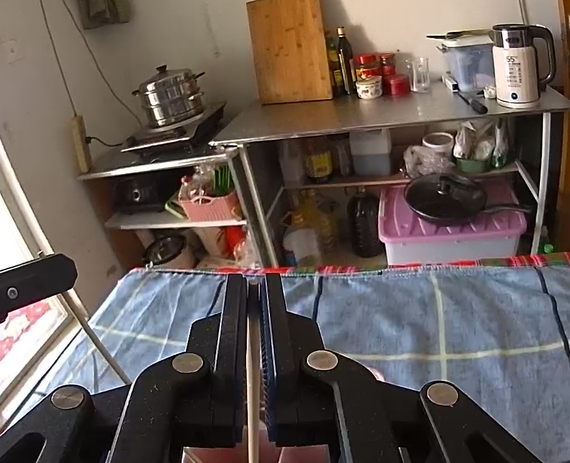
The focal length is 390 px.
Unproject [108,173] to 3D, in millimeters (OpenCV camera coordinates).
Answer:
(-689, -218, 1388)

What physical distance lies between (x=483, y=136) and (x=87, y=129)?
1636mm

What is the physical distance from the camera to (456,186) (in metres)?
1.23

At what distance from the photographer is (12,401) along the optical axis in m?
1.13

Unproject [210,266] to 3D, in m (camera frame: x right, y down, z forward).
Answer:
(-0.338, 0.165, 1.745)

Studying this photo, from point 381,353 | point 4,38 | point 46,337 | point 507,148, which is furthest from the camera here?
point 46,337

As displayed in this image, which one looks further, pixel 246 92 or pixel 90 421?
pixel 246 92

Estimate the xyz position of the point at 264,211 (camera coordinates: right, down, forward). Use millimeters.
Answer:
(-75, -72, 1416)

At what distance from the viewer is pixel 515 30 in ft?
2.78

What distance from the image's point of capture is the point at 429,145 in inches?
55.41

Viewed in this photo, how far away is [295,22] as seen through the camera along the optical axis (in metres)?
1.34

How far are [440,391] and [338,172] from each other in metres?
1.54

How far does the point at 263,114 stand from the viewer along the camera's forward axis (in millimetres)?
1424

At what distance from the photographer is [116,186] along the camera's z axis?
160.2cm

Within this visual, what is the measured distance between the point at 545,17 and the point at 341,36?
2.897 feet

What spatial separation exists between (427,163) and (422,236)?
32.6 centimetres

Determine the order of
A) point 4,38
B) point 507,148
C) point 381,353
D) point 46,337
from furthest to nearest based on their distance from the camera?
point 46,337 → point 507,148 → point 4,38 → point 381,353

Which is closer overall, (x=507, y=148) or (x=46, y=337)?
(x=507, y=148)

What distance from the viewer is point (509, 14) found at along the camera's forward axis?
1147 mm

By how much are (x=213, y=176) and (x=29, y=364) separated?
1.16m

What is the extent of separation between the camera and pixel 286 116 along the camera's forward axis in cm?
135.1

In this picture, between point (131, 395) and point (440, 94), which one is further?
point (440, 94)

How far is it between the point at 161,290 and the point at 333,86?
1.13 meters
